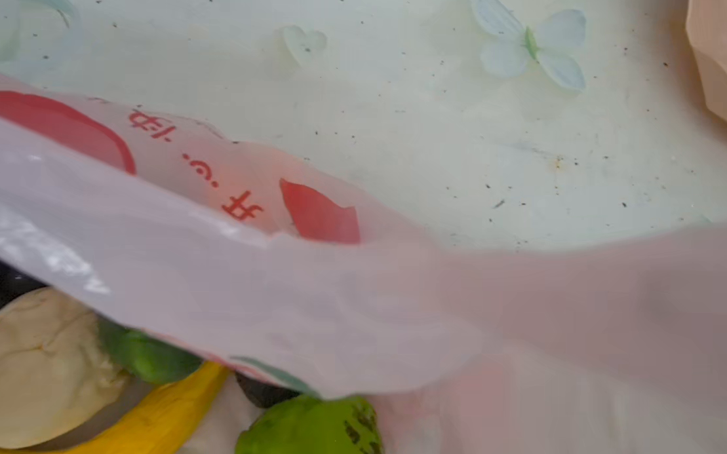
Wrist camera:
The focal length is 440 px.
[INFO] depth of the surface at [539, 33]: 39 centimeters
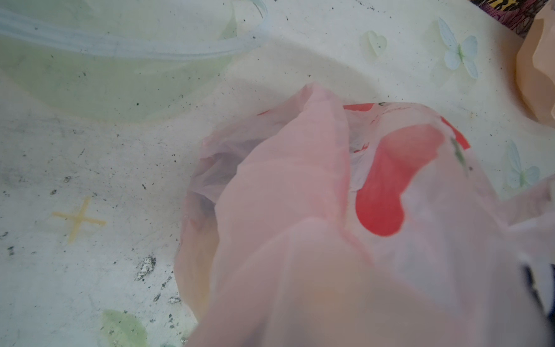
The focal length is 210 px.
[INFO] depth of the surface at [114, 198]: 17 centimeters
